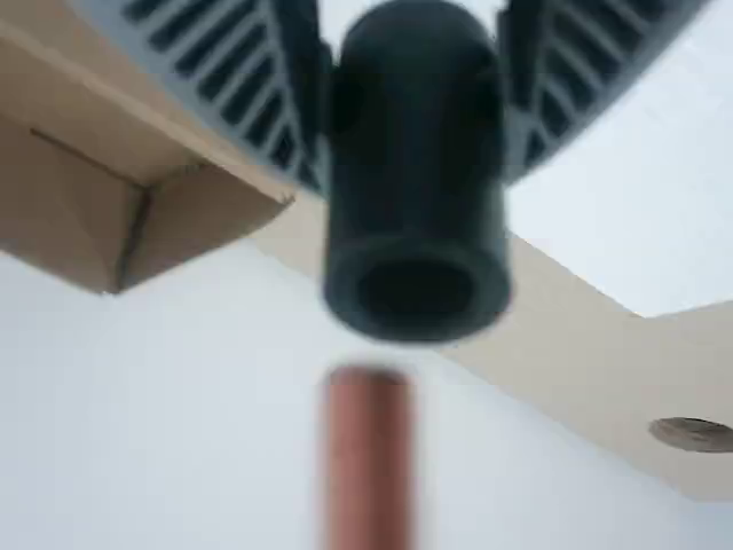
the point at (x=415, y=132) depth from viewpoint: 12.5 centimeters
